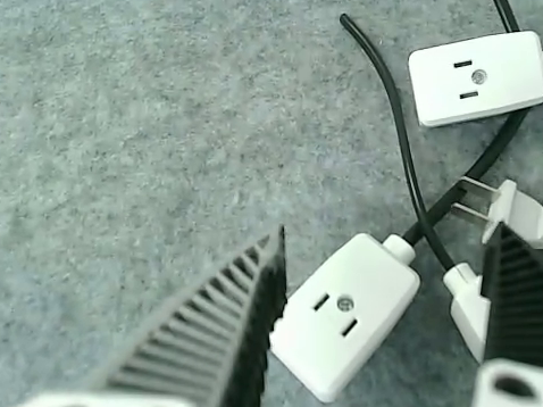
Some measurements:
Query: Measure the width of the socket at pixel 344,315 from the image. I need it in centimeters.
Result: 3.1 centimeters
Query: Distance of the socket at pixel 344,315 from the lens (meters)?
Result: 0.163 meters
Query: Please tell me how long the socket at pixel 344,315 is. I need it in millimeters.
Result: 57 millimeters
